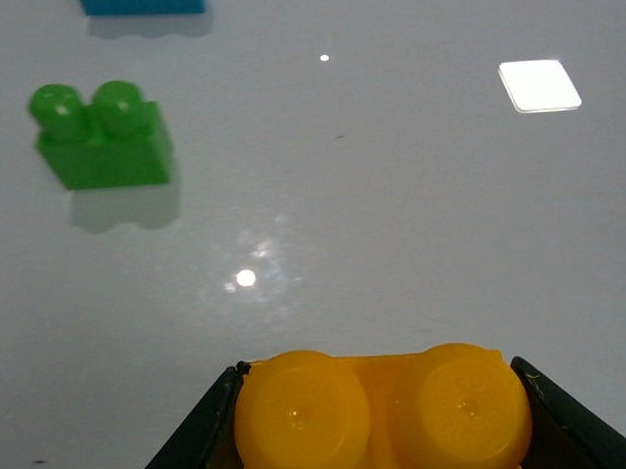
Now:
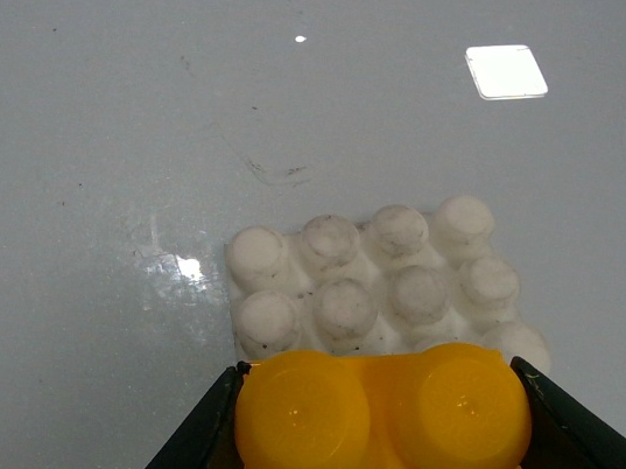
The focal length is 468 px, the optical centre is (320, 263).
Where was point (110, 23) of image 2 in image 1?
[487, 38]
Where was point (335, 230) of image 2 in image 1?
out of view
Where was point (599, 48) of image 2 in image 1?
out of view
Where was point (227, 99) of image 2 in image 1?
[620, 102]
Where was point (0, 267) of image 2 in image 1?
[517, 233]
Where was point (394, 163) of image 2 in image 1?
out of view
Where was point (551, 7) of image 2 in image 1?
out of view
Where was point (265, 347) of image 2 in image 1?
out of view
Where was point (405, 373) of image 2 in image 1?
on the gripper
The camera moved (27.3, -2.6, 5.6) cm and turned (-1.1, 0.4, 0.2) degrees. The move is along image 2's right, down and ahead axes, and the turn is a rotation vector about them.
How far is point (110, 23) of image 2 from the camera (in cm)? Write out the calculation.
Same point in image 1: (487, 38)
Lens distortion: small
Without the rotation = (487, 38) rotated by (1.1, -0.4, -0.2) degrees = (484, 27)
Shift in x = 484 - 110 = 374 px
Pixels from centre = 484 - 320 = 164 px
Depth = (focal length * move right - pixels from centre * move ahead) / shift = (468 * 27.3 - 164 * 5.6) / 374 = (12776.4 - 918.4) / 374 = 11858 / 374 = 31.7 cm
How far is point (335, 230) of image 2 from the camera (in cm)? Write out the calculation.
Same point in image 1: out of view, so can't triangulate
Depth by eye ≈ 20.4 cm
